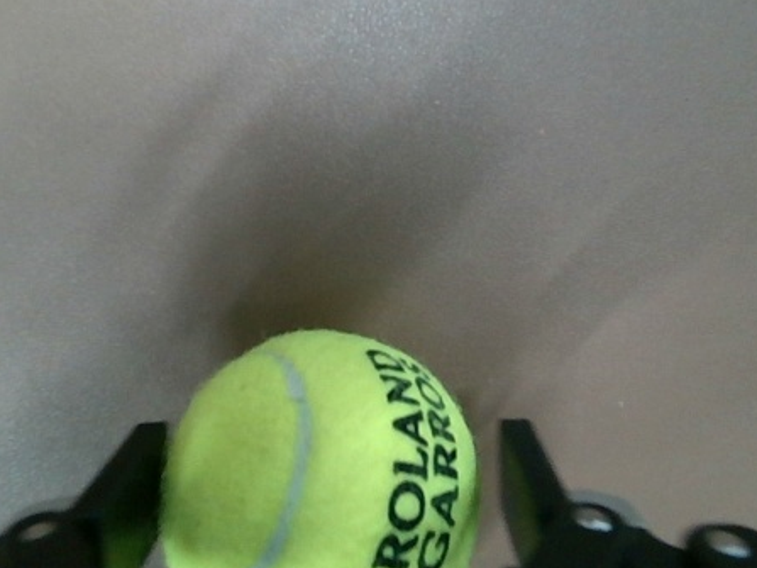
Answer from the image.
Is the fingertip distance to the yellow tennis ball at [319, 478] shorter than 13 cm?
yes
